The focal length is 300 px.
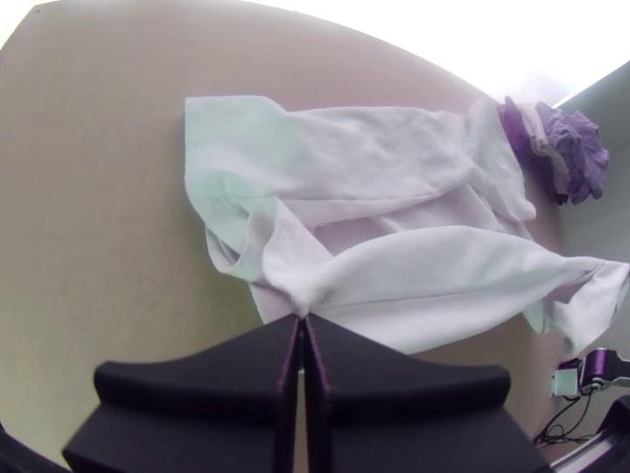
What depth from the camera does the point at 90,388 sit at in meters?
0.153

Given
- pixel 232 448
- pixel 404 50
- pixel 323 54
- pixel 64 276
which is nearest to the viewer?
pixel 232 448

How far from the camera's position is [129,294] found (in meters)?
0.189

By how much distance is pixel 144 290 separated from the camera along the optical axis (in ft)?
0.639

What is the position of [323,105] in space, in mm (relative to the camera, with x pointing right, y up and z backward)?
(11, 152, -327)

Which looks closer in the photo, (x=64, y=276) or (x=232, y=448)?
(x=232, y=448)

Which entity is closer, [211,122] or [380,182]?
[211,122]

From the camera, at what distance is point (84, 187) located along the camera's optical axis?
0.192 m

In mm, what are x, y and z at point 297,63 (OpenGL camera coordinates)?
(-20, 218, -335)

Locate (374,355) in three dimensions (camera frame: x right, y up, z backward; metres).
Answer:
(0.013, -0.026, -0.061)

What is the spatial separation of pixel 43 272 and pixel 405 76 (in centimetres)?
54.0

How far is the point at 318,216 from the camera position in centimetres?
23.7

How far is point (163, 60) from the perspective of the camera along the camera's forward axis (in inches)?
10.13

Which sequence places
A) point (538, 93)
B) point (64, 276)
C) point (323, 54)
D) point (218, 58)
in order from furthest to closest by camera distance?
1. point (538, 93)
2. point (323, 54)
3. point (218, 58)
4. point (64, 276)

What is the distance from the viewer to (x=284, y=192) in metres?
0.219

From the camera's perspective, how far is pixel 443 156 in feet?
1.193

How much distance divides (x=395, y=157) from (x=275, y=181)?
17.3 cm

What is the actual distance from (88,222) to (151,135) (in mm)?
96

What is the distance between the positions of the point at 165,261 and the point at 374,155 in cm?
22.3

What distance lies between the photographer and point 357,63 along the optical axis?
0.389 meters

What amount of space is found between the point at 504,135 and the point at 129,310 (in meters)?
0.620

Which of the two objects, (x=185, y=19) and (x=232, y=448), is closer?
(x=232, y=448)

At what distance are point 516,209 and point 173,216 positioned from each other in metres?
0.478
